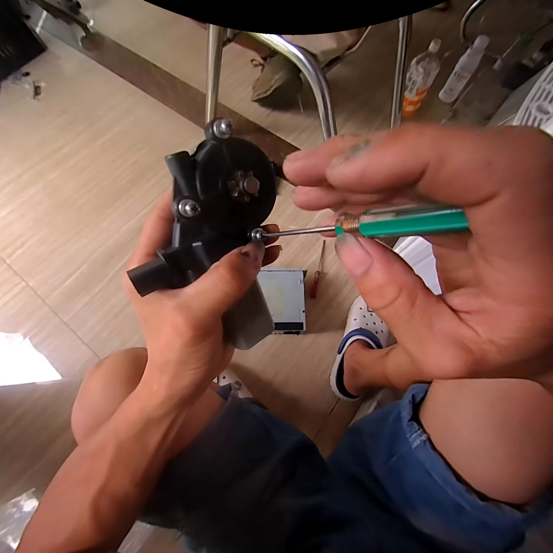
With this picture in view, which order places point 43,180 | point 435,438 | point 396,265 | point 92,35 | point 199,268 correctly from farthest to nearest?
point 92,35 > point 43,180 > point 435,438 > point 199,268 > point 396,265

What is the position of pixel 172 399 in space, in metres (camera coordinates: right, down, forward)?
(-0.071, 0.084, 0.169)

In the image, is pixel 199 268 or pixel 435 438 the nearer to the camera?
pixel 199 268

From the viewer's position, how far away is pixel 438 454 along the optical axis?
294 millimetres

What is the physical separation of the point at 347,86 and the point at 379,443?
123.2cm

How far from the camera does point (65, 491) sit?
20.3 centimetres

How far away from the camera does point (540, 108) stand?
333mm

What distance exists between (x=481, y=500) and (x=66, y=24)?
220.3 centimetres

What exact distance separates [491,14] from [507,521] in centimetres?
174.5

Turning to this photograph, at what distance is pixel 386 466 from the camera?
35.9cm

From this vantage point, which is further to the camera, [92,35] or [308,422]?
[92,35]

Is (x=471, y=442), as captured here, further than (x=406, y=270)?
Yes

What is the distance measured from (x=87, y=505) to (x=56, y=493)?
0.04m

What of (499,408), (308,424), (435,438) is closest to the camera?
(499,408)

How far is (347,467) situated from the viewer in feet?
1.35

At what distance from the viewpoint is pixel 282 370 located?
2.248 feet

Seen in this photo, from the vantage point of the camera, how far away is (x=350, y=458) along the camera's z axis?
1.383 feet

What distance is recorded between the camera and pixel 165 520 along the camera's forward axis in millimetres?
267

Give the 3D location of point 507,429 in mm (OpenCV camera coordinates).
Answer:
(222, 147, 236)

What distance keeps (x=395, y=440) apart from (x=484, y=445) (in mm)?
128

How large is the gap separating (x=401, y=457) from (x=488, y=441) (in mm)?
135

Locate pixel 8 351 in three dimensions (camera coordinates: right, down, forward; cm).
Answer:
(-122.1, 34.0, 112.0)

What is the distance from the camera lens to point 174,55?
107.7cm
